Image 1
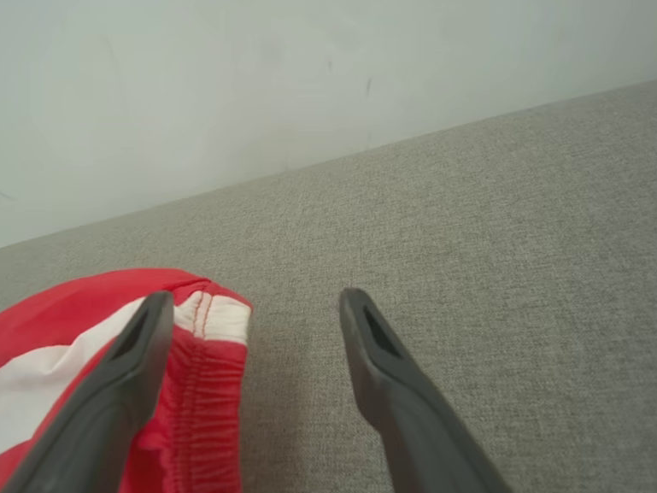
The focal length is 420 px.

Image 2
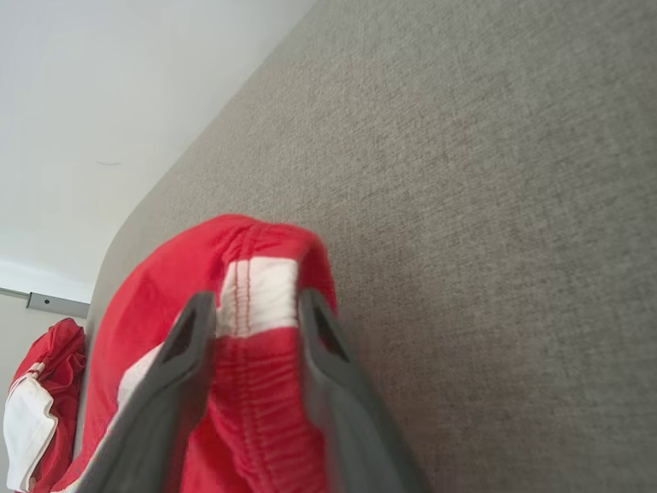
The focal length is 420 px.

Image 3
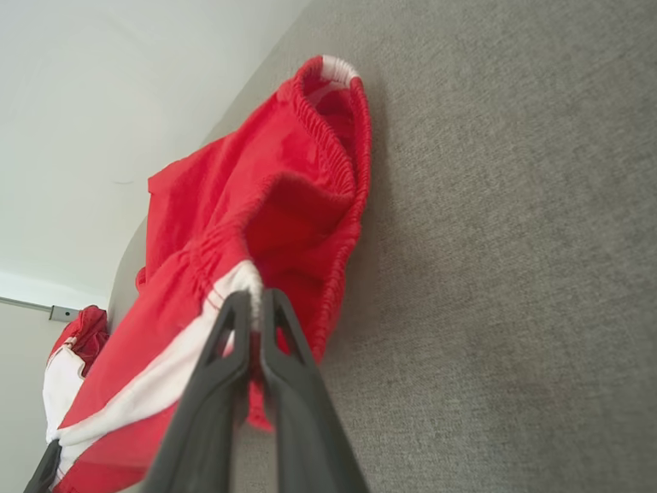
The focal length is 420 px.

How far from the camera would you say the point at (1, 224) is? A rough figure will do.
78 cm
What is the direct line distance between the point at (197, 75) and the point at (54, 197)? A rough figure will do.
40 cm
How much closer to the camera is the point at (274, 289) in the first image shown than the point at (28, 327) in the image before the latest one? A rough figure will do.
70 cm
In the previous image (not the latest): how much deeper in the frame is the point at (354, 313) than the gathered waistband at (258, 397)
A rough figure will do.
6 cm
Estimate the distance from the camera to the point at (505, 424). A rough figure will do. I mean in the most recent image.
11 cm
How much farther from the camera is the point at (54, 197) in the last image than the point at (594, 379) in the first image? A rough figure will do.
60 cm
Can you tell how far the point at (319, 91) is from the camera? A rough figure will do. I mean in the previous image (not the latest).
21 cm
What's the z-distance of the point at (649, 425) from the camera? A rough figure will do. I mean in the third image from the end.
13 cm
